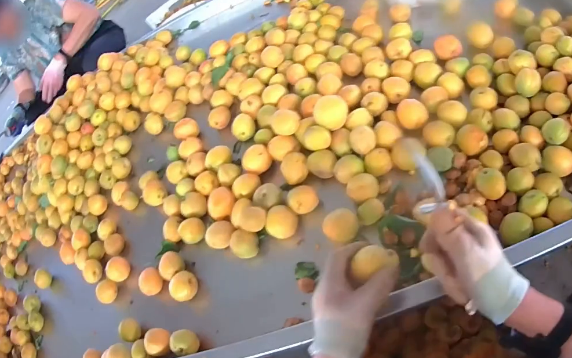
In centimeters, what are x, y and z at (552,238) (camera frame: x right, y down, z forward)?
(35.0, 7.2, 37.3)

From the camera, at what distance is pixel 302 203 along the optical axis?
0.54 meters

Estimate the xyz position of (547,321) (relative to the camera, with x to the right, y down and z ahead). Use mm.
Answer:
(241, 131, 248)

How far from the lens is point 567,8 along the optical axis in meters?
0.58

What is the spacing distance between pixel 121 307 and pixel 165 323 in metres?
0.12

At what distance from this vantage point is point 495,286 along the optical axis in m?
0.27

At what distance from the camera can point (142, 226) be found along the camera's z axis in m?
0.76

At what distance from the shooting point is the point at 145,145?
2.841 ft

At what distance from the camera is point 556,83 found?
0.45 metres

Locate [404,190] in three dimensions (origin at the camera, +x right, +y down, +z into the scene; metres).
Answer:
(0.177, 0.016, 0.514)

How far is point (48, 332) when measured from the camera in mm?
818

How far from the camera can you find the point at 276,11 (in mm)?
965

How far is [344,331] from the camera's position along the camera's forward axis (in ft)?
1.08
